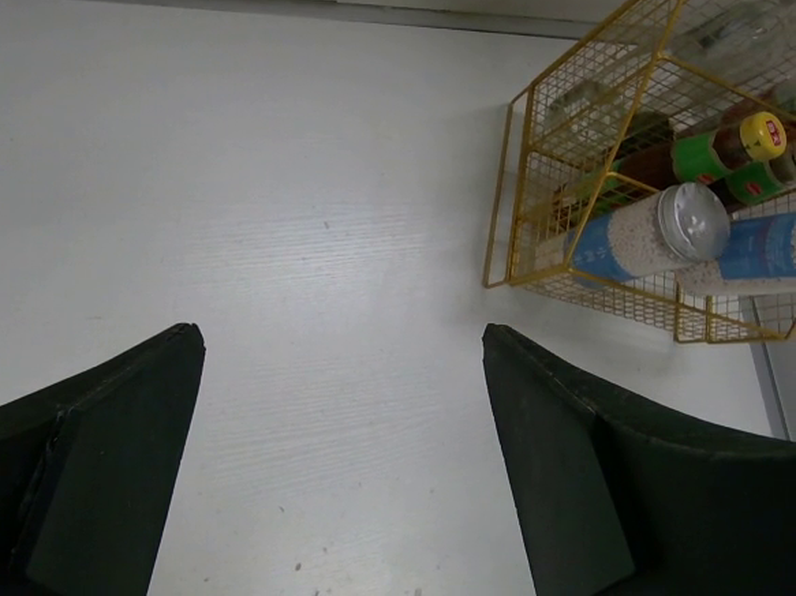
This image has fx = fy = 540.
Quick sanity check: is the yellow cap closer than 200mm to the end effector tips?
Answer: No
